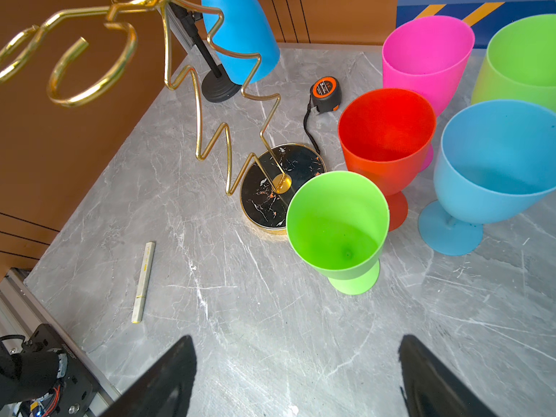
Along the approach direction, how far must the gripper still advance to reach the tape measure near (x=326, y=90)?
42.3 centimetres.

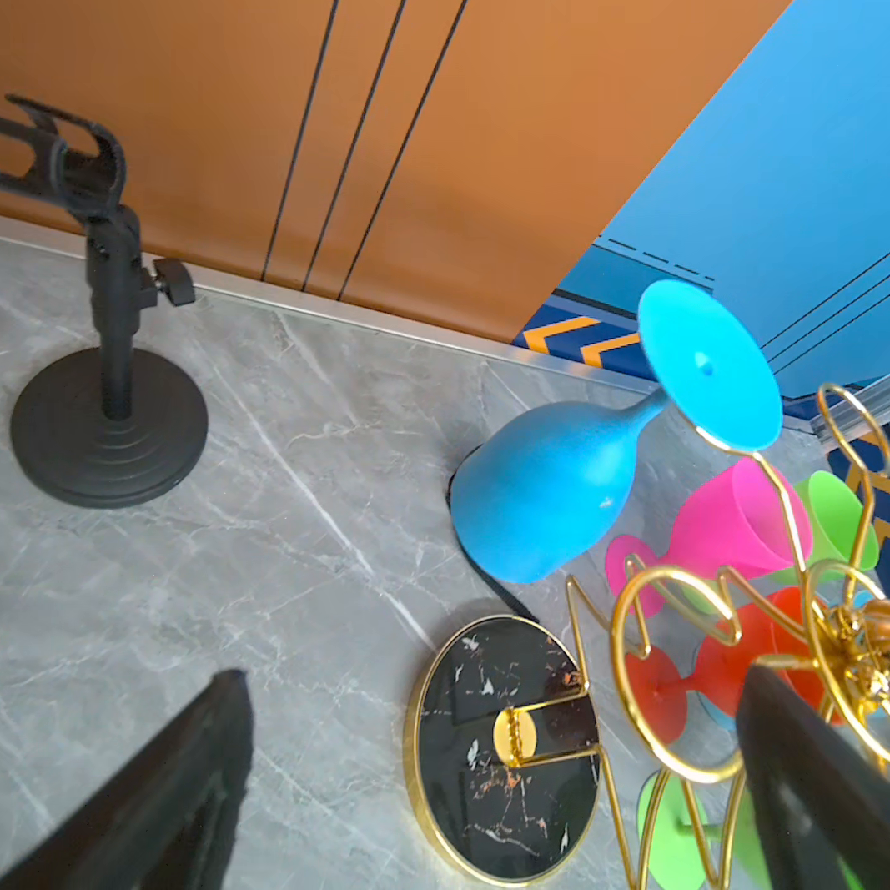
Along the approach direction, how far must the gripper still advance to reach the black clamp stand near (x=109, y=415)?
25.5 centimetres.

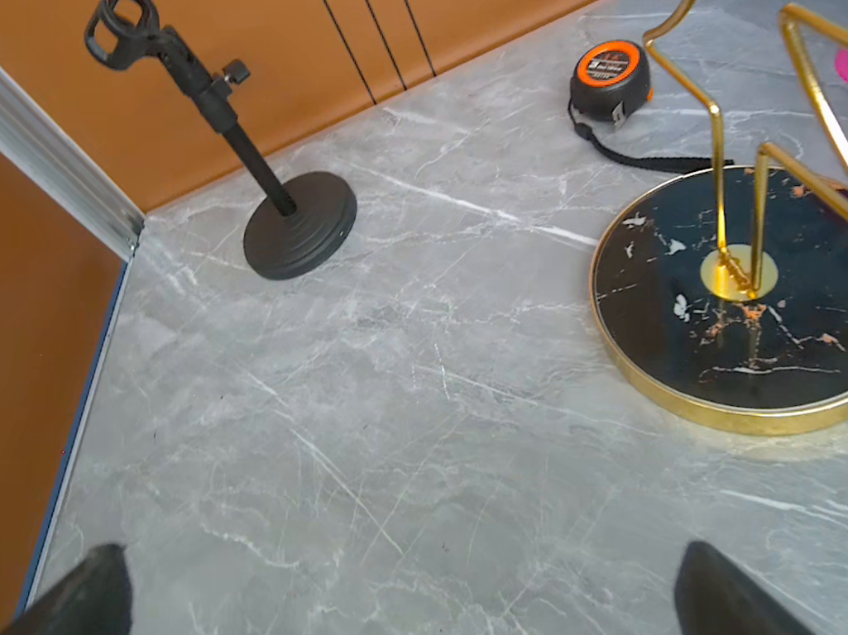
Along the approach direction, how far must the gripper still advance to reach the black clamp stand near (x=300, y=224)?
38.0 centimetres.

